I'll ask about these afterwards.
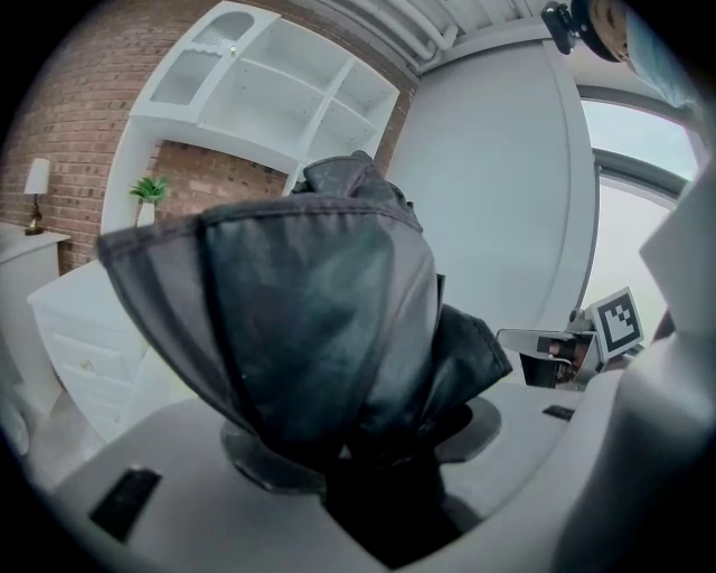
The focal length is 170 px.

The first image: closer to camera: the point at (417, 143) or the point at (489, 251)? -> The point at (489, 251)
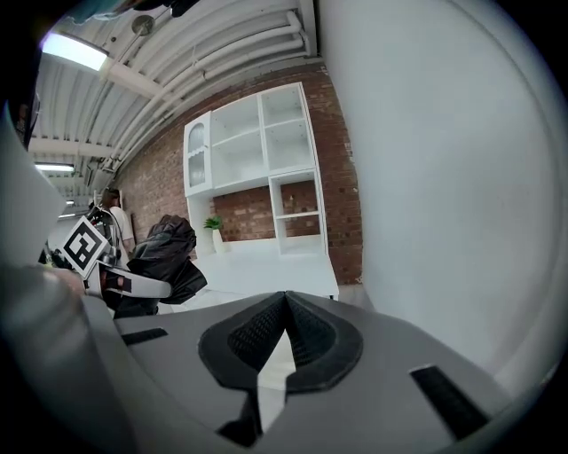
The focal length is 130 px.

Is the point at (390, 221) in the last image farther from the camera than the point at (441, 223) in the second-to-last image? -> No
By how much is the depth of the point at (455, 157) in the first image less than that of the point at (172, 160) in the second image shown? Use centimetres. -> 62.3 cm
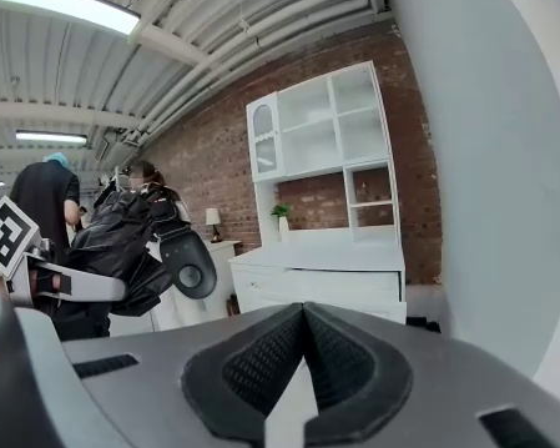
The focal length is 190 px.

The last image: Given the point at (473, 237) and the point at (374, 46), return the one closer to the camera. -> The point at (473, 237)
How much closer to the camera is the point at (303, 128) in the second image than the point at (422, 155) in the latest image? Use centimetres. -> 26.0 cm
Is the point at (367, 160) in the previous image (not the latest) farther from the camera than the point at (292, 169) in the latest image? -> No
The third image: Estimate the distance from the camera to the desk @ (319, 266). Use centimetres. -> 89.1 cm
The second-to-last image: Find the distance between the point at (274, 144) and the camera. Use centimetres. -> 91.3 cm
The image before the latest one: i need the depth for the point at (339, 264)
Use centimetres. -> 105.9 cm
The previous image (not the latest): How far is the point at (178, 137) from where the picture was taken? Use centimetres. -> 125.2 cm
